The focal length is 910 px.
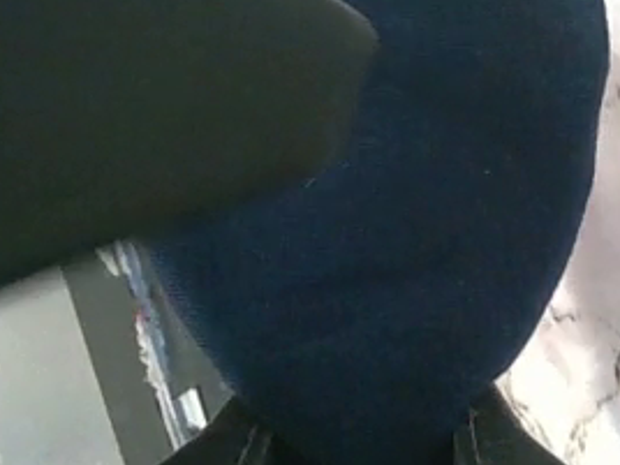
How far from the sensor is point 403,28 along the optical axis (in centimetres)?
10.4

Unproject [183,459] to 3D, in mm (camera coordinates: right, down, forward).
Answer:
(-13, 25, 100)

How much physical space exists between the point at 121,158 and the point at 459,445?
6.0cm

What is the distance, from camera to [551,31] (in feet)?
0.357

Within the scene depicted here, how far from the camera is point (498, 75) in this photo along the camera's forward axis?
10.7cm

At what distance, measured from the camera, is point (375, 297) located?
0.108 meters

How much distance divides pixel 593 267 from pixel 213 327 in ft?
0.387

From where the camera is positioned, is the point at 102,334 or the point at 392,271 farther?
the point at 102,334

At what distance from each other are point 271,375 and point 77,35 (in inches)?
2.38

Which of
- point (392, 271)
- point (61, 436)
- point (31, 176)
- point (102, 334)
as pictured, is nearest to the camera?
point (31, 176)

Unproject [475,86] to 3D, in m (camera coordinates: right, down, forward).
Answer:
(0.020, -0.017, 0.107)

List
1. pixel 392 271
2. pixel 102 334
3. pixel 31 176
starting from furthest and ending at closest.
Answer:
pixel 102 334 → pixel 392 271 → pixel 31 176

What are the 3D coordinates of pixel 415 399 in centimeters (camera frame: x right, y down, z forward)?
(1.3, 2.0, 11.0)

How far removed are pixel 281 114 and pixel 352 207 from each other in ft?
0.146

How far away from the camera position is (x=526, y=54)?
108mm

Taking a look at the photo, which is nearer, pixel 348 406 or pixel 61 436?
pixel 348 406

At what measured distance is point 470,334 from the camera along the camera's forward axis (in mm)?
111

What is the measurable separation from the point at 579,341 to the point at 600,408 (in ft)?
0.054

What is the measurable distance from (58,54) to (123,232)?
0.011 meters

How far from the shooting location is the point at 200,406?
353mm

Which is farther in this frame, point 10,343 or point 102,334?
point 10,343

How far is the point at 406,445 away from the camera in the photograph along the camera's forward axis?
0.110 m

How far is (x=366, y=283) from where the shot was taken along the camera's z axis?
0.107 metres
